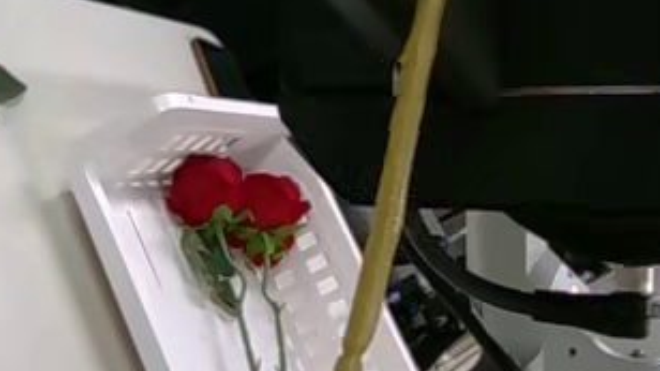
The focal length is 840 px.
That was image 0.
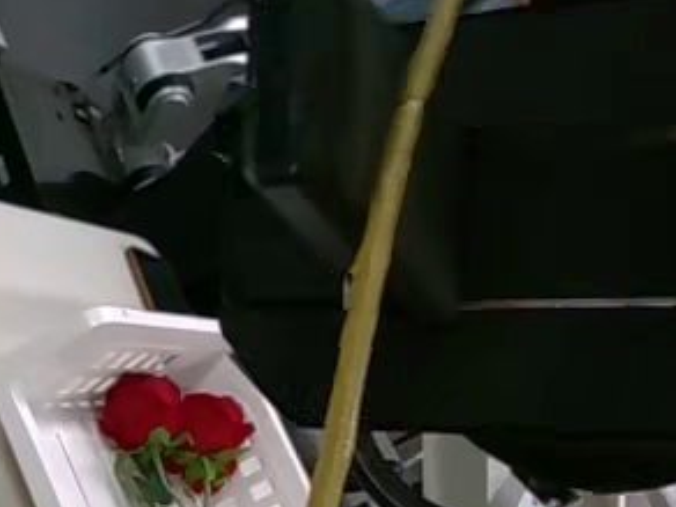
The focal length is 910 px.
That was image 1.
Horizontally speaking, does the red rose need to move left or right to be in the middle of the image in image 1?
Right.
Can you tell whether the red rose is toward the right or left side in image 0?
Left.
